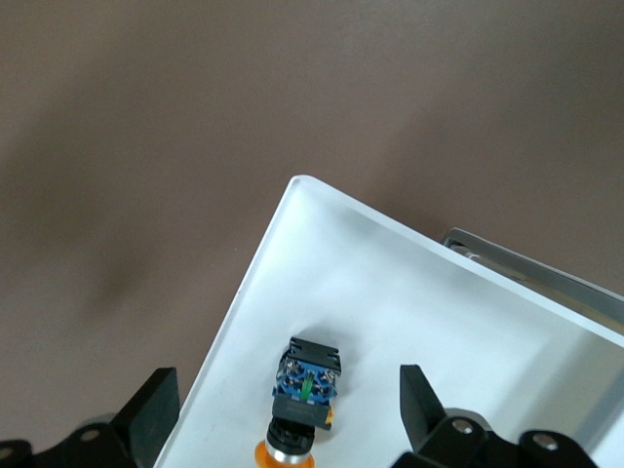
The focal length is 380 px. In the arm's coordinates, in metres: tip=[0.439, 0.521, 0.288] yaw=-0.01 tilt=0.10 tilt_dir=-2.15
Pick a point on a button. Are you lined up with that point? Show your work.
Button: pixel (306, 392)
Spot straight below the gripper: (302, 304)
Error right in the image ≈ 0.004 m
Error up in the image ≈ -0.044 m
Image right, in the arm's axes = (cos(yaw), sin(yaw)) = (cos(-0.01), sin(-0.01)) = (1.000, -0.010)
Image up, in the arm's axes = (-sin(yaw), cos(yaw)) = (0.010, 1.000)
Move = error right × image right + error up × image up = 0.004 × (1.000, -0.010) + (-0.044) × (0.010, 1.000) = (0.004, -0.044) m
Target = tip + move = (0.439, 0.521) + (0.004, -0.044) = (0.443, 0.477) m
Length of the move = √(0.004² + (-0.044)²) = 0.044 m
Lined up (within 0.02 m)? 0.044 ≥ 0.02, so no
